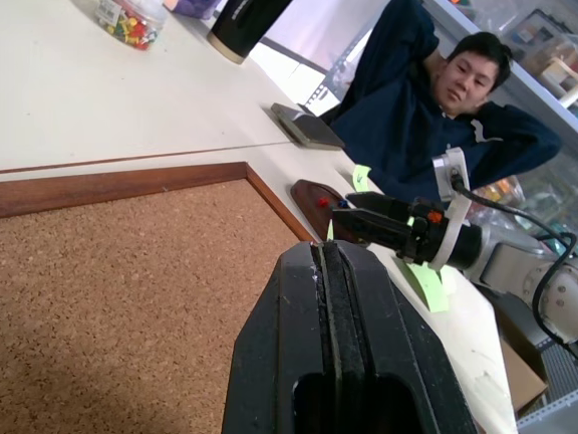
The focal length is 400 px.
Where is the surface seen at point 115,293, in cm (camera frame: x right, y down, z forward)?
(-7.6, 3.4, 17.1)

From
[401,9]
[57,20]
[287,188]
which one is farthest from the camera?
[401,9]

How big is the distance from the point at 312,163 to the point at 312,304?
1.641 feet

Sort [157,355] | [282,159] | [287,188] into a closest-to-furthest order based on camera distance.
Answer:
[157,355] → [287,188] → [282,159]

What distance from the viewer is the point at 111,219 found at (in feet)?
0.66

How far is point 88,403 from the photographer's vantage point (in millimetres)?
132

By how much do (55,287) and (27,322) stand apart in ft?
0.06

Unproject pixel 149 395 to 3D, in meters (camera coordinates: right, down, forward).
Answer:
(-0.054, 0.068, 0.149)

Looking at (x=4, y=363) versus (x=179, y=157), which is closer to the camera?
(x=4, y=363)

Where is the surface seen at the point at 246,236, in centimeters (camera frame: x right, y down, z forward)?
(-3.0, 1.4, 27.9)

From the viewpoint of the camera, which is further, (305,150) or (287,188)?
(305,150)

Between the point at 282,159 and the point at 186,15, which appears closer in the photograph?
the point at 282,159

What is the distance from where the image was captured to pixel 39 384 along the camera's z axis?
12.6 cm

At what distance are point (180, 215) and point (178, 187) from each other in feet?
0.09

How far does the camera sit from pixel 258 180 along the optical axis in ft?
1.15

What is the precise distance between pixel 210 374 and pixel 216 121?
0.30 meters

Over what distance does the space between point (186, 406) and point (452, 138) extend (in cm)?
114.9

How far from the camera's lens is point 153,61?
40.3cm

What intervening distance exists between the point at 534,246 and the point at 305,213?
221 mm

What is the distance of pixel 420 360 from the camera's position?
0.196 feet

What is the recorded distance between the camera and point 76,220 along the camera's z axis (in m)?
0.18

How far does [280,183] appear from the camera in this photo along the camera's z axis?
41.9 cm

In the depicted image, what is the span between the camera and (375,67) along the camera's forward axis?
3.668ft
